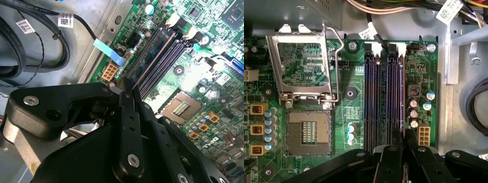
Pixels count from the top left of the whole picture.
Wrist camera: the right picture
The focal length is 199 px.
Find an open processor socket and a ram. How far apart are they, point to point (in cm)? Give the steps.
Open processor socket: pixel (306, 134), depth ≈ 18.2 cm
Ram: pixel (402, 117), depth ≈ 17.1 cm
Offset in the image plane ≈ 9.0 cm
Depth offset = 18.2 - 17.1 = 1.1 cm
Distance = √(offset in the image plane² + depth offset²) = √(9.0² + 1.1²) = 9.1 cm
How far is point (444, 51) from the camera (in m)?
0.192
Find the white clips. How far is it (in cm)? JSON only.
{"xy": [400, 49], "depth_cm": 16.6}
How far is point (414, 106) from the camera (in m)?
0.174
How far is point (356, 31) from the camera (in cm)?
18.9
